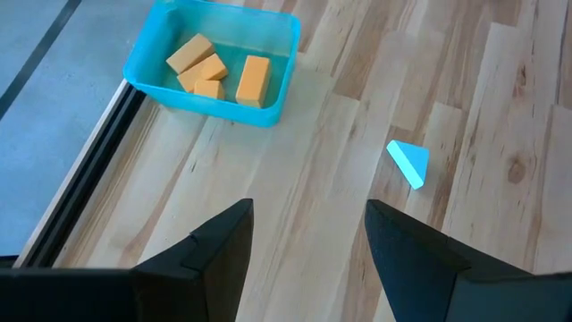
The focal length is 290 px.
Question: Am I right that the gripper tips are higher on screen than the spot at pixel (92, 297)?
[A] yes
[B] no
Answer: A

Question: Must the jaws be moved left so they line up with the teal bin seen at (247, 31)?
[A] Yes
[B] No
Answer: A

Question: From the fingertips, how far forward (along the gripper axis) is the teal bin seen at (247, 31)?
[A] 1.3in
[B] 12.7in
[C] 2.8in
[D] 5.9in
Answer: B

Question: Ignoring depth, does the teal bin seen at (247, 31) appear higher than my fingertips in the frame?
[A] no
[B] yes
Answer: B

